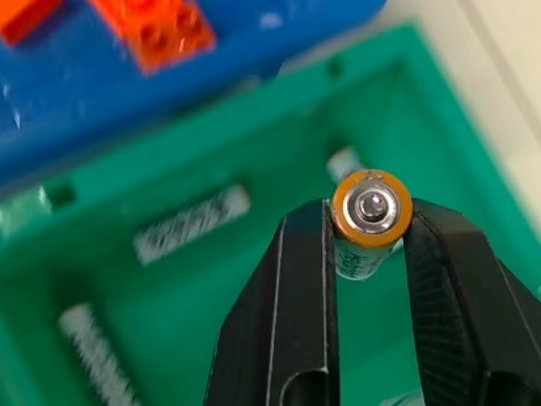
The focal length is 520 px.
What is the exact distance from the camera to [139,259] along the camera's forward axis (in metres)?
0.20

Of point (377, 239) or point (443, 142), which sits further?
point (443, 142)

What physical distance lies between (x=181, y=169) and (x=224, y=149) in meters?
0.01

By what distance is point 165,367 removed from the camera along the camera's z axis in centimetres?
20.0

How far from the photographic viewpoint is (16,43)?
21.3 cm

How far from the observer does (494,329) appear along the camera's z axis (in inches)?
2.45

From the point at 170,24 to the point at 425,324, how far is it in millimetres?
173

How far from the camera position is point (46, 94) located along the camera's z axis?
21.1cm

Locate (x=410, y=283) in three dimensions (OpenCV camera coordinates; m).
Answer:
(0.025, 0.015, 0.094)

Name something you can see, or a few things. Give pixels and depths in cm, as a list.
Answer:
- battery (370, 214): 9.2 cm

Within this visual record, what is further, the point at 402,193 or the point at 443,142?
the point at 443,142

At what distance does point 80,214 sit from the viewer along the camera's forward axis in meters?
0.14

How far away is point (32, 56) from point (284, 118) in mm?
121

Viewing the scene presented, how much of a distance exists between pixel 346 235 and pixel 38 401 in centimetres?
11.5

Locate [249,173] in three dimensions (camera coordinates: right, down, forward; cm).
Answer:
(-0.8, -1.2, 20.2)

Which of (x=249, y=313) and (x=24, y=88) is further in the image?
(x=24, y=88)

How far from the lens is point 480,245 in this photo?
0.246 feet

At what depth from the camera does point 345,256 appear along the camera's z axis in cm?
10.5
